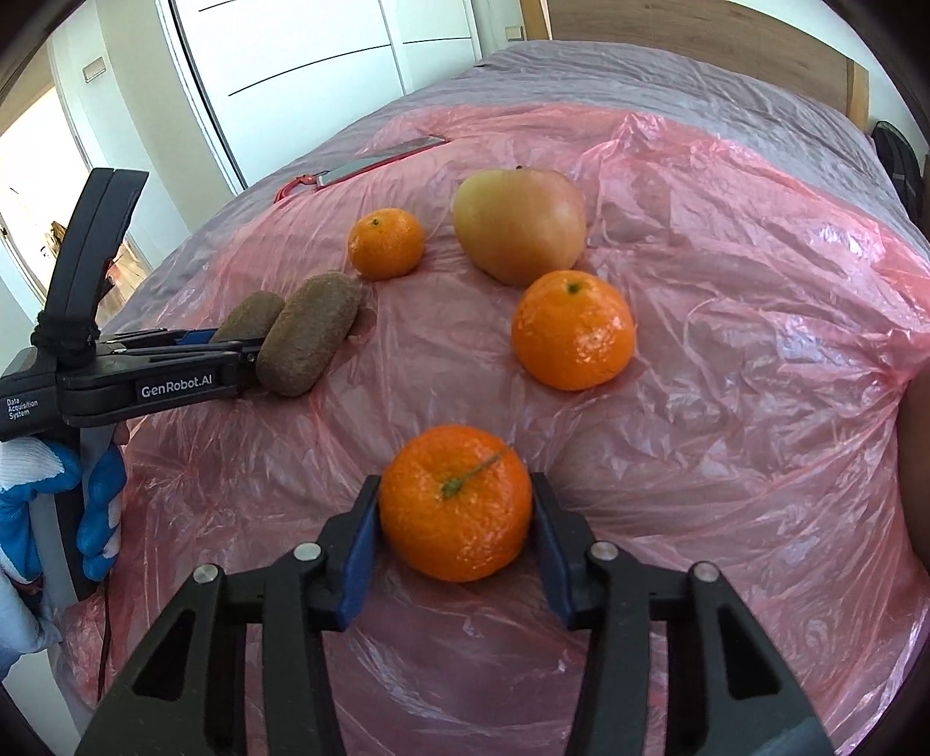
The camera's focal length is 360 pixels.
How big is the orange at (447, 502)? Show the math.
Actual size ≈ 4.3 cm
Opposite edges: (380, 491), (530, 516)
Size in pixels = √((530 − 380)² + (516 − 491)²) = 152 px
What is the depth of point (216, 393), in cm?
12.6
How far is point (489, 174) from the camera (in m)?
0.157
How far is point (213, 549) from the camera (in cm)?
10.8
